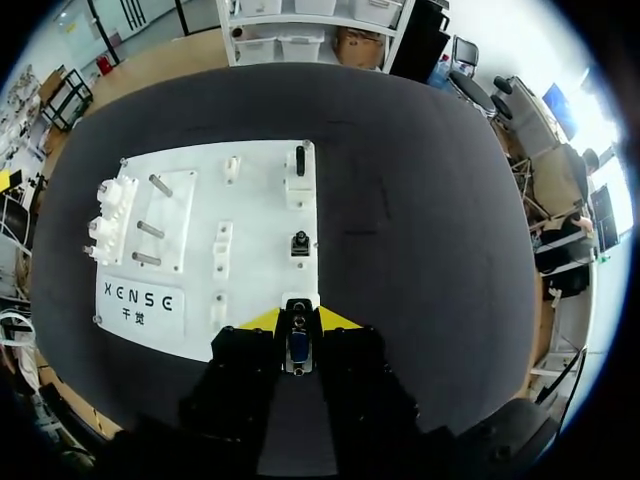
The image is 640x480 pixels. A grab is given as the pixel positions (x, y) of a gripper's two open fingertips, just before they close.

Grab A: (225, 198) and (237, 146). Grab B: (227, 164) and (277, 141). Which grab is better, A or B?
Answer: A

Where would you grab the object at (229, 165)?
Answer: [[218, 171], [247, 169]]

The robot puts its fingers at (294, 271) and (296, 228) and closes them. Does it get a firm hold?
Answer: Yes

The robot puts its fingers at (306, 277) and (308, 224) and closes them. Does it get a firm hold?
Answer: Yes

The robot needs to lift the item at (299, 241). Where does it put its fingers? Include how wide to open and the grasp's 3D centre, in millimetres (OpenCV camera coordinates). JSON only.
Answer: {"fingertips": [[278, 249], [320, 249]], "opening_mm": 40, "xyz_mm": [-8, 15, 200]}

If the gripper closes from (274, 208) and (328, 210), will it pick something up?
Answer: No

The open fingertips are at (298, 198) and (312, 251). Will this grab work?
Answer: No

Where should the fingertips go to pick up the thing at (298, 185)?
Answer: [[272, 174], [326, 171]]

